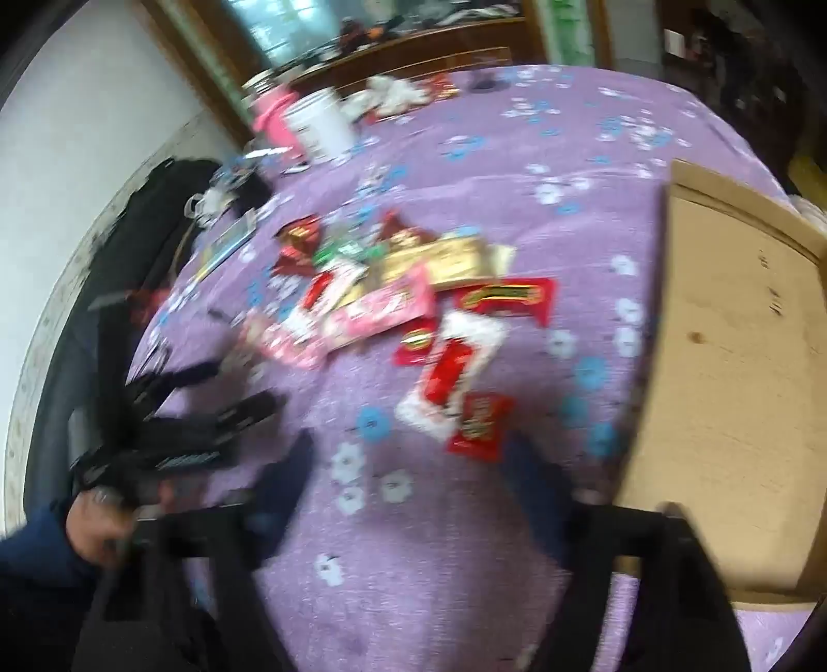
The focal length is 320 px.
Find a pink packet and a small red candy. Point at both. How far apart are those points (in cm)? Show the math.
Pink packet: pixel (406, 300), depth: about 19.1 cm
Small red candy: pixel (478, 439), depth: about 16.9 cm
Gap in the image plane: about 9.0 cm
Depth gap = 19.1 - 16.9 = 2.2 cm
Total distance = sqrt(gap in the image plane^2 + depth gap^2) = sqrt(9.0^2 + 2.2^2) = 9.3 cm
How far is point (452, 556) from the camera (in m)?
0.142
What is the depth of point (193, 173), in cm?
104.6
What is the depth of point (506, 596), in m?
0.122
